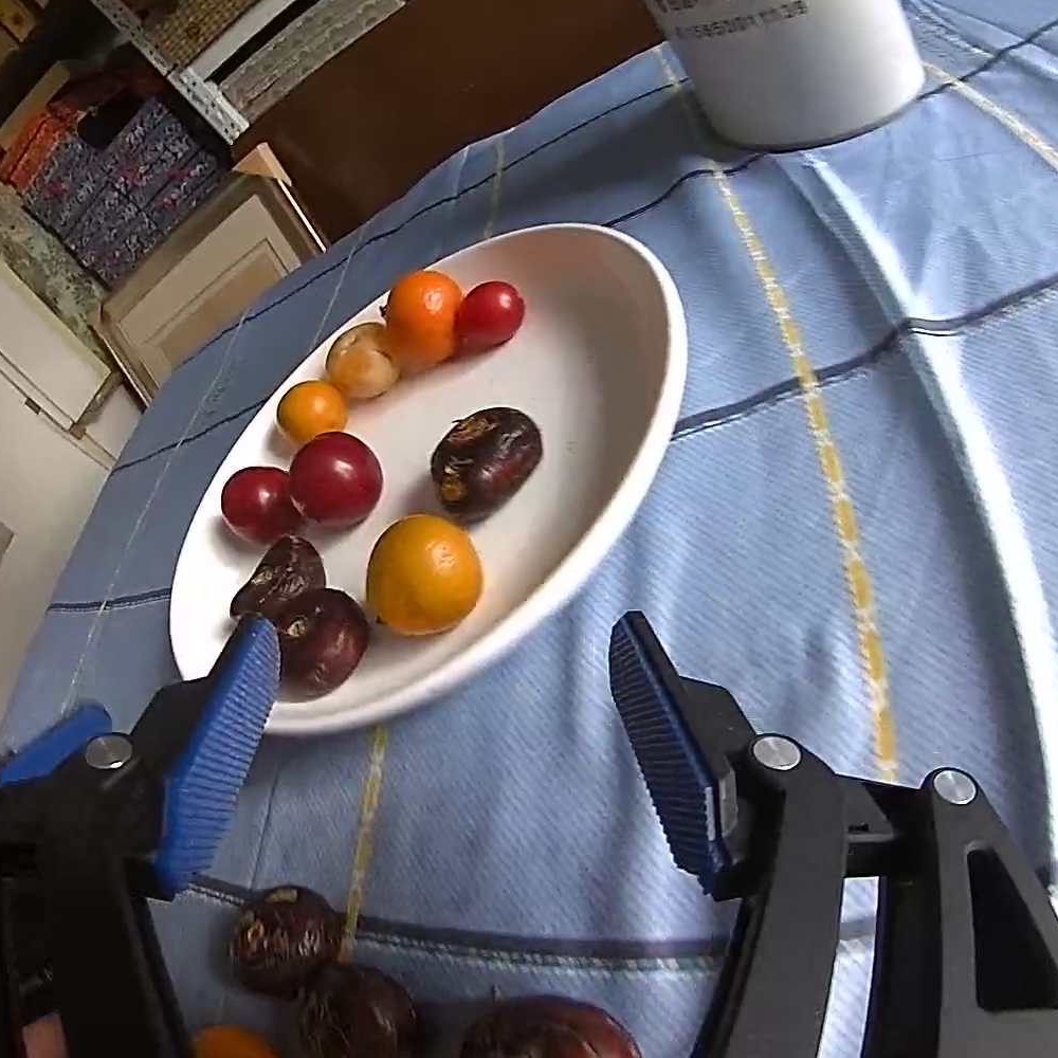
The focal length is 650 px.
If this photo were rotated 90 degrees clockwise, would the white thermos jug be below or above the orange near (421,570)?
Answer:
below
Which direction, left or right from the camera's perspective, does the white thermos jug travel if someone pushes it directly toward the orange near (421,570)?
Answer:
left
